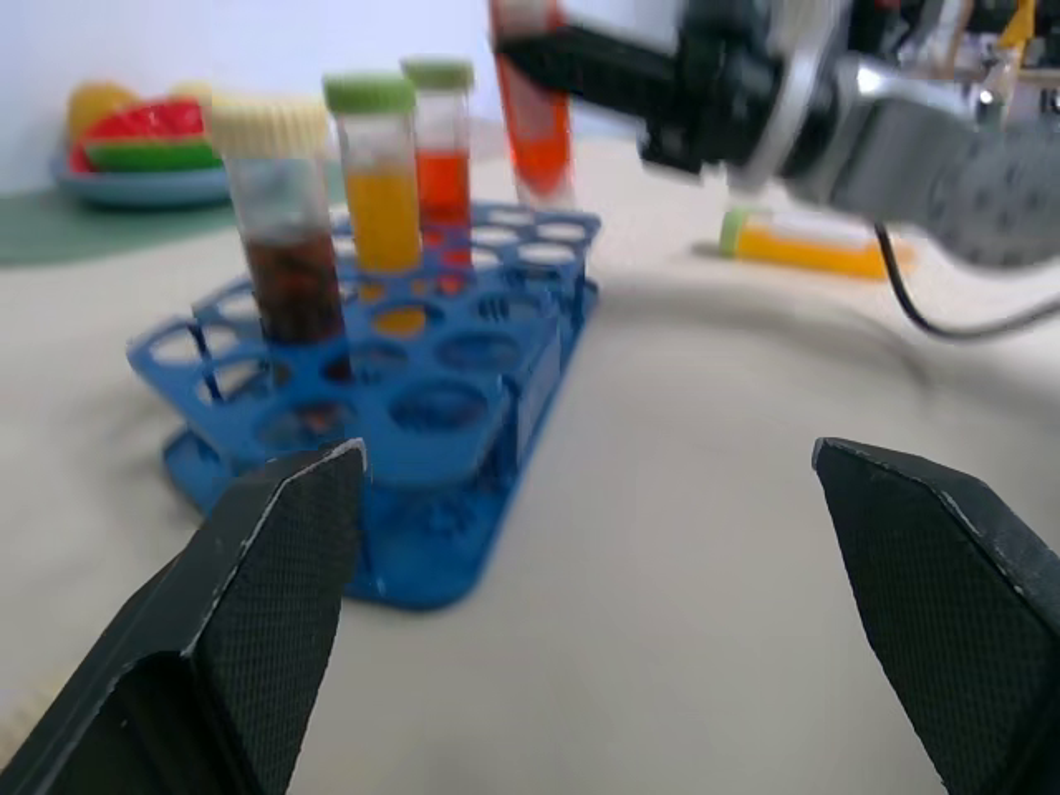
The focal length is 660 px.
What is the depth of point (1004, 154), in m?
0.262
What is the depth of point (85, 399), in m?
0.276
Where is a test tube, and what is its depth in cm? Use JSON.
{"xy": [443, 81], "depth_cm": 30.3}
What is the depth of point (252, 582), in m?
0.066
